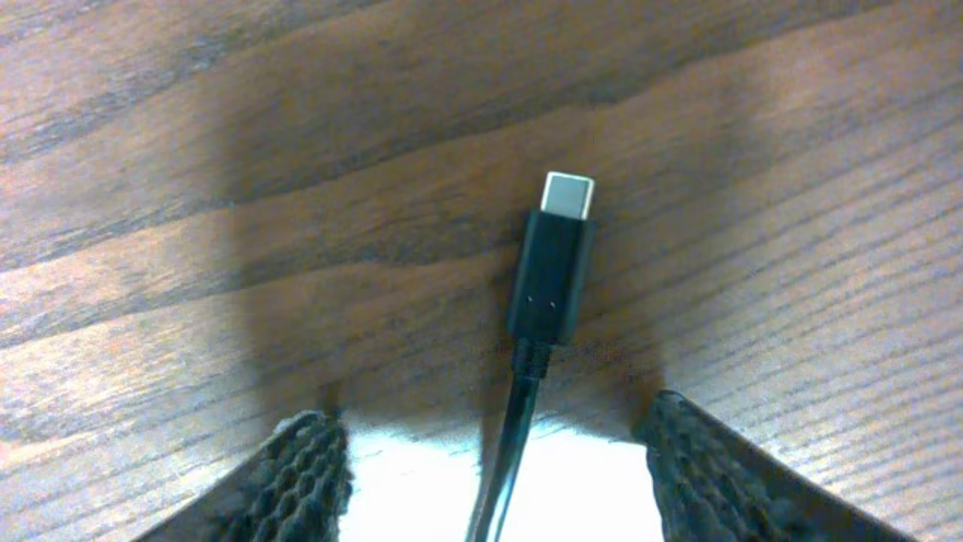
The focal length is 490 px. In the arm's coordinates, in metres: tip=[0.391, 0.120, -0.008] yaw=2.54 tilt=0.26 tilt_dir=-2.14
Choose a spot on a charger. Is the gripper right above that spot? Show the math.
Charger: pixel (555, 271)
Where the gripper would land: (475, 434)
Offset right in the picture ~ 0.014 m
Offset up in the picture ~ 0.035 m
Picture right, in the arm's axes = (cos(yaw), sin(yaw)) = (cos(2.54), sin(2.54)) = (-0.824, 0.566)
Picture up, in the arm's axes = (-sin(yaw), cos(yaw)) = (-0.566, -0.824)
Move = offset right * picture right + offset up * picture up = 0.014 * (-0.824, 0.566) + 0.035 * (-0.566, -0.824) = (-0.031, -0.021) m
Target = tip + move = (0.391, 0.120) + (-0.031, -0.021) = (0.360, 0.099) m
Distance to move = sqrt((-0.031)**2 + (-0.021)**2) = 0.037 m
Lined up (within 0.02 m)? 0.037 >= 0.02, so no
